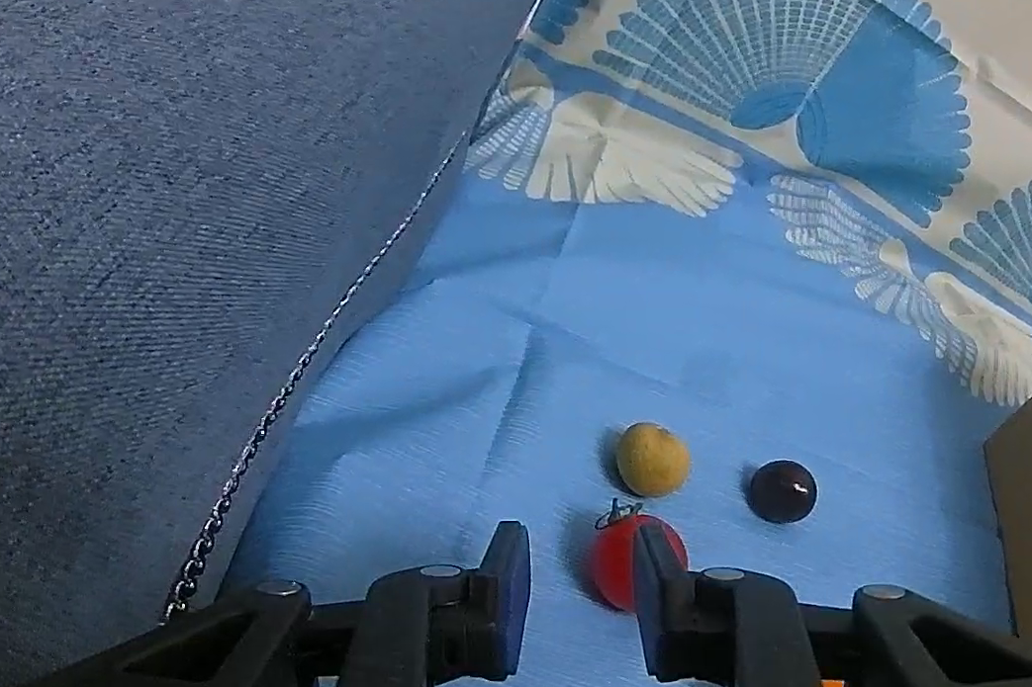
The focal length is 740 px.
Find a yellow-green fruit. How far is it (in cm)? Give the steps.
Pixel: (651, 458)
Endpoints: (615, 459), (689, 459)
Size in pixels = 689 - 615 = 74 px
True size ≈ 2.6 cm
Distance = focal length · true size / size in pixels = 740 · 2.6 / 74 = 26.0 cm
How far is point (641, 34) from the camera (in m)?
0.441
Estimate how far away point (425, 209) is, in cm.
30.3
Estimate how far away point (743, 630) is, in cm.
8.7
